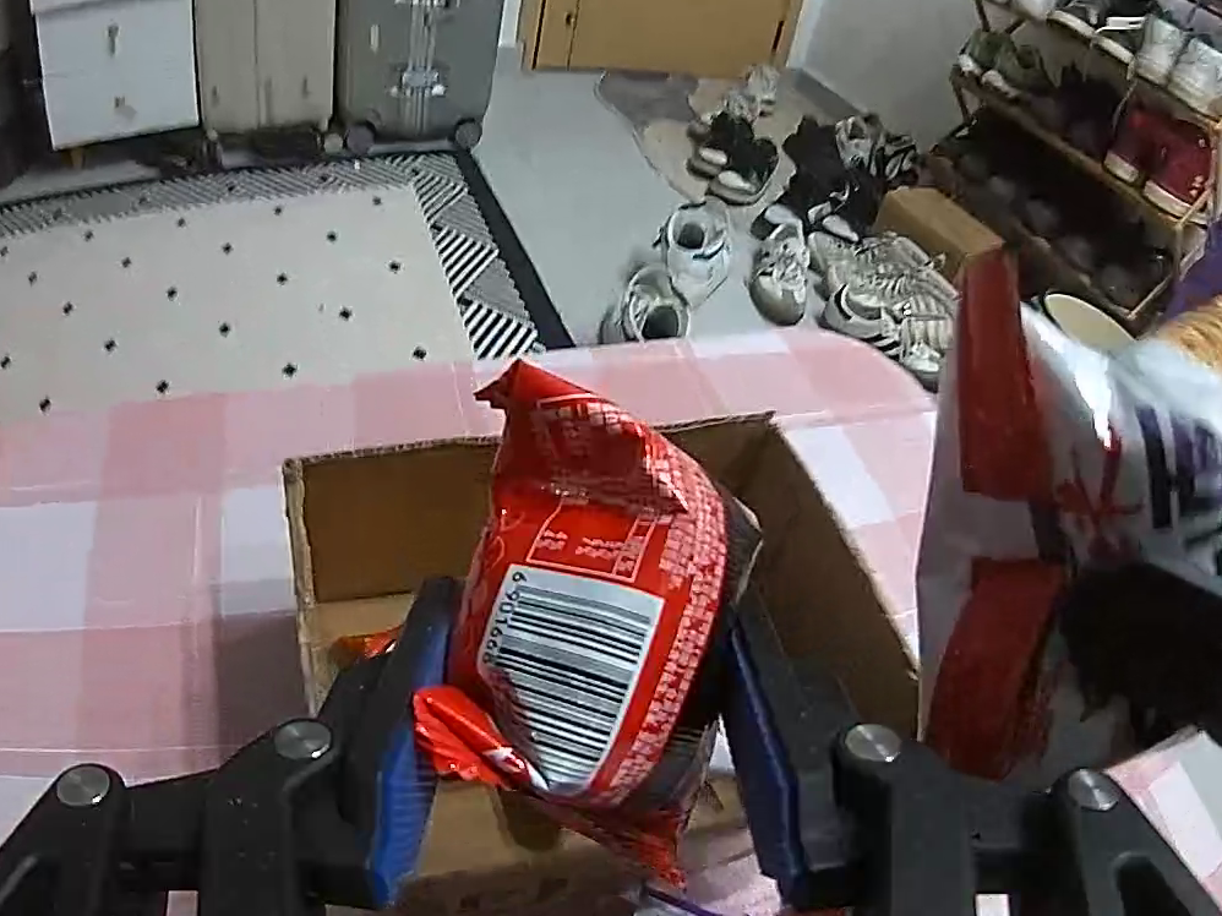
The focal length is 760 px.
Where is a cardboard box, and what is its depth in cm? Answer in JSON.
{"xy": [381, 522], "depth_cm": 35.7}
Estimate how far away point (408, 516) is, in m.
0.359
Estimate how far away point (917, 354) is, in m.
1.569
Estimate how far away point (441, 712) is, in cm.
9.6
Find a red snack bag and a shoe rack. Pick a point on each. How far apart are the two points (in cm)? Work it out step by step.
Red snack bag: at (612, 555), depth ≈ 11.0 cm
Shoe rack: at (1123, 74), depth ≈ 143.4 cm
Difference across the image ≈ 160.0 cm
Depth difference = 143.4 - 11.0 = 132.4 cm
Total distance = √(difference across the image² + depth difference²) = √(160.0² + 132.4²) = 207.7 cm
